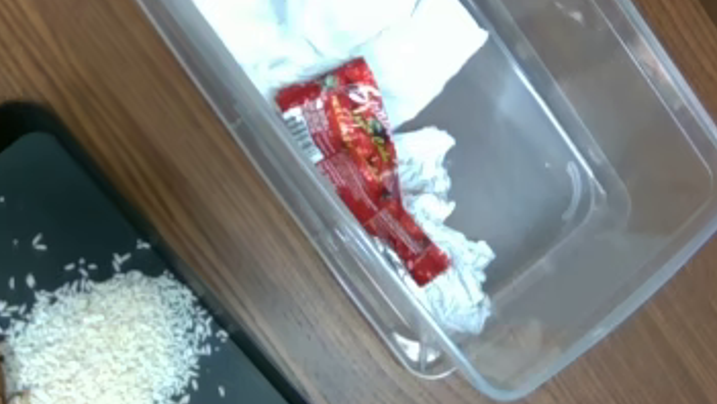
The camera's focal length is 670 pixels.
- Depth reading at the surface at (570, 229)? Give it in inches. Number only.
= 17.9
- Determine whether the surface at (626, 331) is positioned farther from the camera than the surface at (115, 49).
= yes
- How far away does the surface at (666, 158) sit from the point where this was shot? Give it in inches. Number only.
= 15.5
